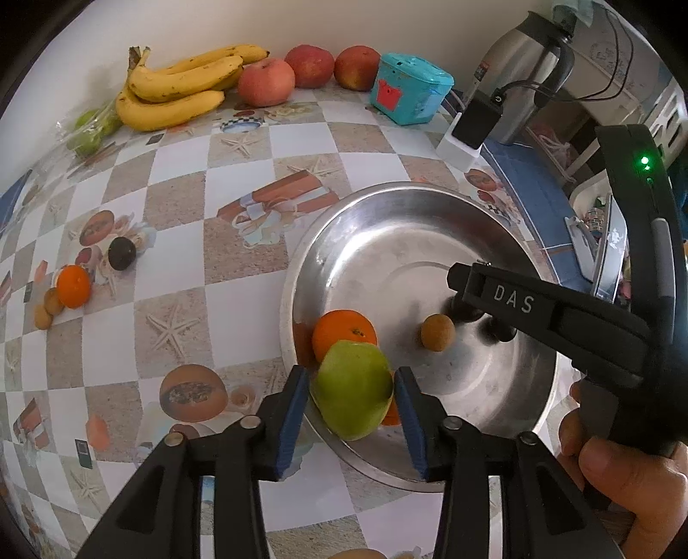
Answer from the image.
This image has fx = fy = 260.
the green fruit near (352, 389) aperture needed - 35 millimetres.
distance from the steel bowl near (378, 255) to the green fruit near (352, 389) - 130 millimetres.
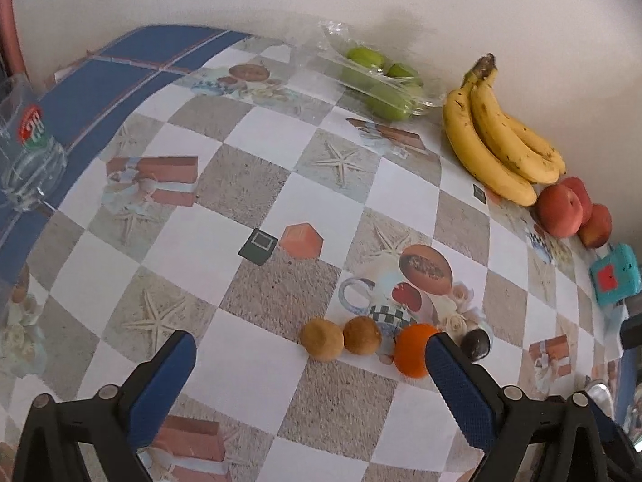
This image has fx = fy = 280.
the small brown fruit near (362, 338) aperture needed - 24 millimetres.
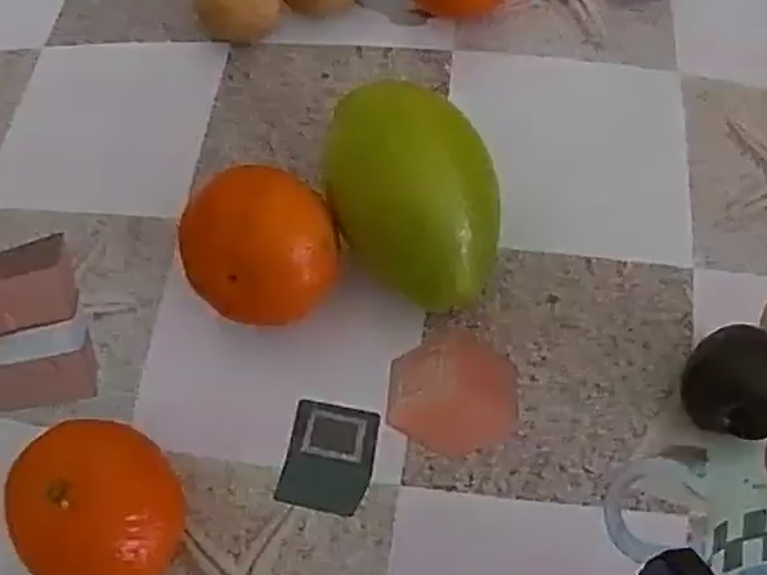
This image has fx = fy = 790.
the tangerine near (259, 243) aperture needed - 37 millimetres.
